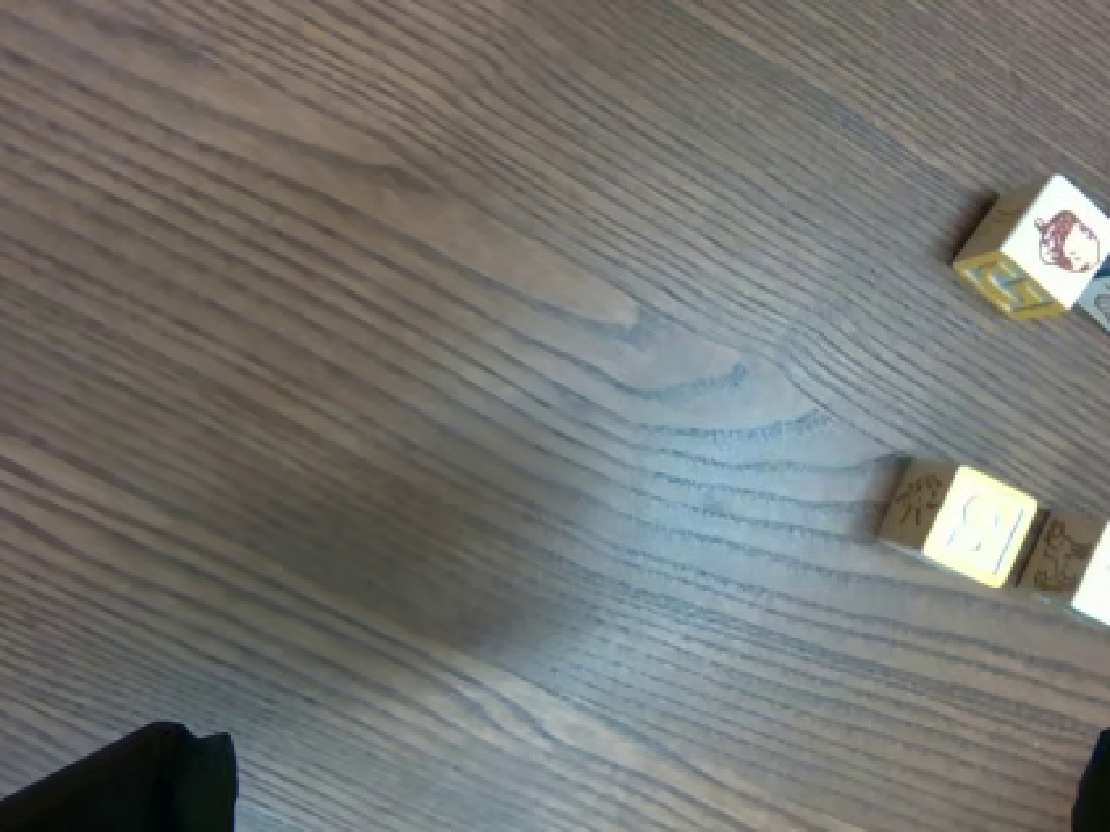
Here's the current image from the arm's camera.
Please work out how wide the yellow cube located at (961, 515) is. 4.2 cm
